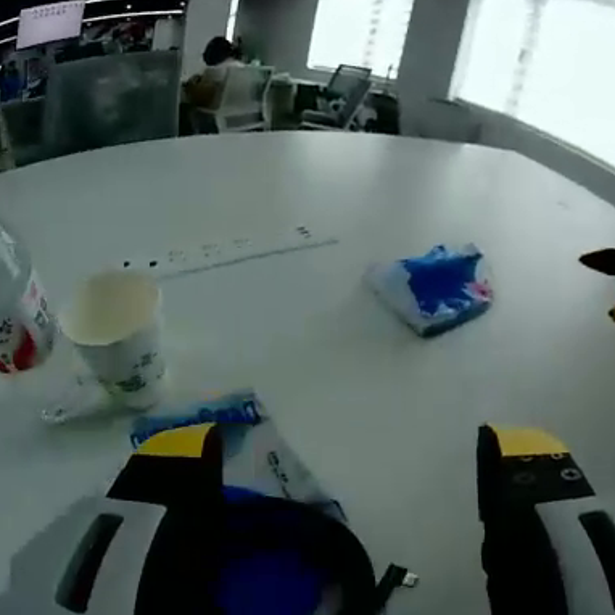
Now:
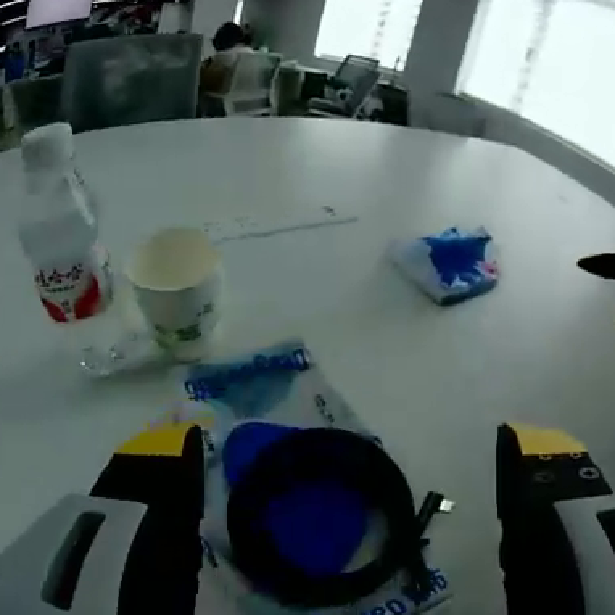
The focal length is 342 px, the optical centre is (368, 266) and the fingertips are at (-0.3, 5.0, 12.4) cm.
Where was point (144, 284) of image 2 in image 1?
[74, 338]
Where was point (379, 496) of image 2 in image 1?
[332, 566]
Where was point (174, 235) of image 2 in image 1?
[112, 280]
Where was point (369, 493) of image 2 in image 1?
[324, 568]
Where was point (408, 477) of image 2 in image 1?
[368, 547]
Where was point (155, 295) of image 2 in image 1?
[87, 349]
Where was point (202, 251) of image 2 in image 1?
[140, 298]
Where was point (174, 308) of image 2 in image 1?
[109, 361]
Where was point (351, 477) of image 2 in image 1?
[301, 544]
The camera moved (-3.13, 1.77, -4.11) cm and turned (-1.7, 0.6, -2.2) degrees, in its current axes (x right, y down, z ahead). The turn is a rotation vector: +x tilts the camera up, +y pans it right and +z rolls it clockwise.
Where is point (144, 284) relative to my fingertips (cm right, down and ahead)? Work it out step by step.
In image 1: (74, 338)
Lens distortion: too large to triangulate
Estimated depth ≈ 18.9 cm
Right of the camera ≈ -14.7 cm
Down from the camera ≈ 1.2 cm
From the fingertips = (right, down, depth) - fingertips = (-14.7, 1.2, 18.9) - (-0.3, 5.0, 12.4) = (-14.4, -3.8, 6.5) cm
Would closing now pinch that exact spot? no
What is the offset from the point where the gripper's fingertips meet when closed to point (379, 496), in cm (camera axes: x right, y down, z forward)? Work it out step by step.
In image 1: (332, 566)
Lens distortion: too large to triangulate
Estimated depth ≈ 17.9 cm
Right of the camera ≈ 0.7 cm
Down from the camera ≈ 14.4 cm
From the fingertips = (right, down, depth) - fingertips = (0.7, 14.4, 17.9) - (-0.3, 5.0, 12.4) = (1.0, 9.4, 5.5) cm
Would closing now pinch that exact spot? no
